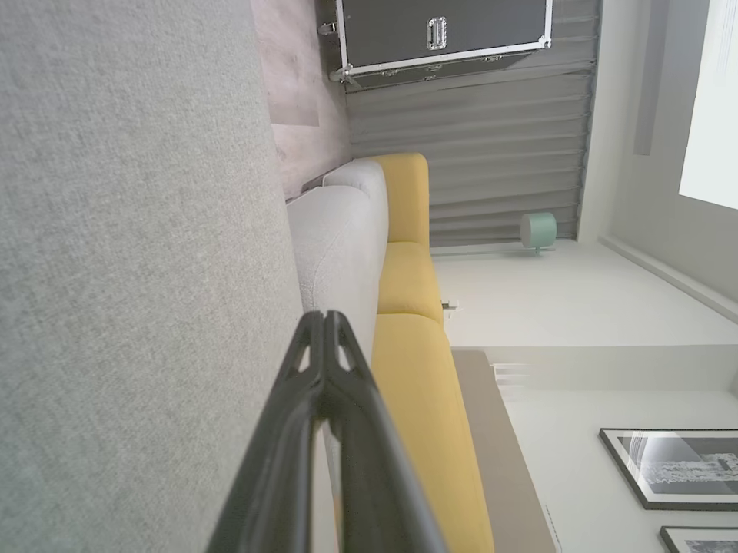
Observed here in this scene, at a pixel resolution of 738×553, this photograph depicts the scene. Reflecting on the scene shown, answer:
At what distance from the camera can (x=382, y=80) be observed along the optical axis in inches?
109.02

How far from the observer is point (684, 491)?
1442 mm

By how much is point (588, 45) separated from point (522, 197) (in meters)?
1.255

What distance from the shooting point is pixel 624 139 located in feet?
11.005

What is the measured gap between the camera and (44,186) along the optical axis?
4.13 inches

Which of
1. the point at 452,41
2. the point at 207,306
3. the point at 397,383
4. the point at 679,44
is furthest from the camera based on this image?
the point at 679,44

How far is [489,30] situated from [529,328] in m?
1.693

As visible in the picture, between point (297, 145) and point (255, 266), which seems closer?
point (255, 266)

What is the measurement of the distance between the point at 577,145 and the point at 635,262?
1120 mm

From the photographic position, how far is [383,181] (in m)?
2.544

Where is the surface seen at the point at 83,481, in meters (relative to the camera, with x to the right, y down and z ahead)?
(-0.097, 0.070, 0.112)

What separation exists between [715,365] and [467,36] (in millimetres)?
2174

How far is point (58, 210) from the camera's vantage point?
0.109 meters

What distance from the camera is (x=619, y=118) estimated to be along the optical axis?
3.312m

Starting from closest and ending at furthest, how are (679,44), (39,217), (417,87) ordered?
(39,217) → (679,44) → (417,87)

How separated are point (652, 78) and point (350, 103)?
2.281m

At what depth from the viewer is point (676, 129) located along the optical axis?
108.83 inches

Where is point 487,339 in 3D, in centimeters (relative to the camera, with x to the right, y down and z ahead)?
(63.8, 34.5, 213.7)

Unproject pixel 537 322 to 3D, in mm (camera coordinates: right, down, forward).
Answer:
(962, 270, 2277)

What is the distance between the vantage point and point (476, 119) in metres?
3.430

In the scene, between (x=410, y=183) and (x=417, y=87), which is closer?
(x=410, y=183)

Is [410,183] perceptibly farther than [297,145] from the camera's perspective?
Yes

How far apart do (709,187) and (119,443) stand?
3265 millimetres
